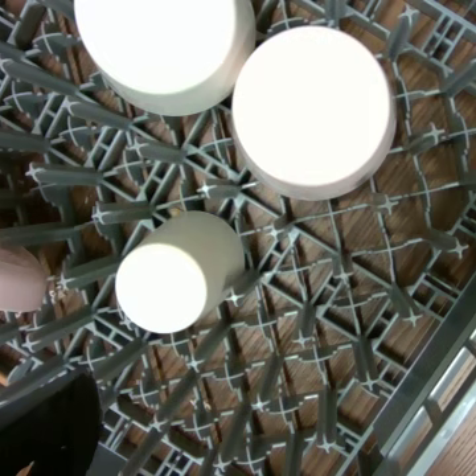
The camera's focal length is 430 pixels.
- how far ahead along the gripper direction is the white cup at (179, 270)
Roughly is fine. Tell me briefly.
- It's 6 inches.
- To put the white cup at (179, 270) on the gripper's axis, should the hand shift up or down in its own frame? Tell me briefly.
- Go down.
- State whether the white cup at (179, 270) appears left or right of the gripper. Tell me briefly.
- I'm going with left.
